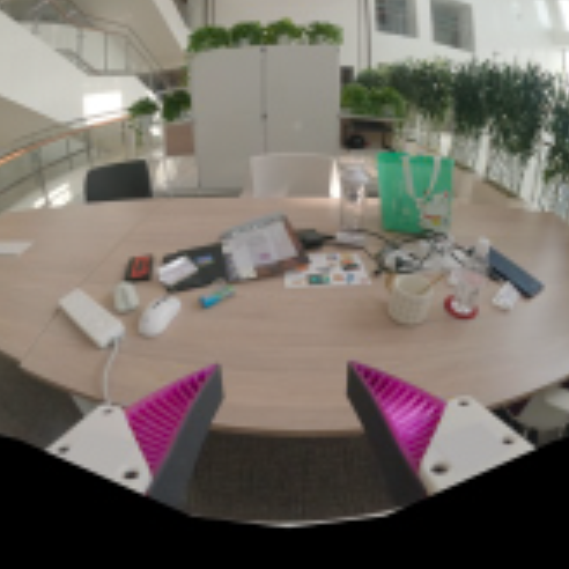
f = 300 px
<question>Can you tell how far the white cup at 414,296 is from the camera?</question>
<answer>0.56 m.</answer>
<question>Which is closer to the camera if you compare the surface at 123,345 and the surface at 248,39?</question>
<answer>The surface at 123,345.</answer>
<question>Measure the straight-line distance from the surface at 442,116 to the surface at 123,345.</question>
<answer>4.07 m.</answer>
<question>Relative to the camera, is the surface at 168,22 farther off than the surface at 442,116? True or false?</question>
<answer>True.</answer>
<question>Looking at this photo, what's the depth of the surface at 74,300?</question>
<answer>0.60 m.</answer>
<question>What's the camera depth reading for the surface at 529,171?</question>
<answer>2.03 m.</answer>
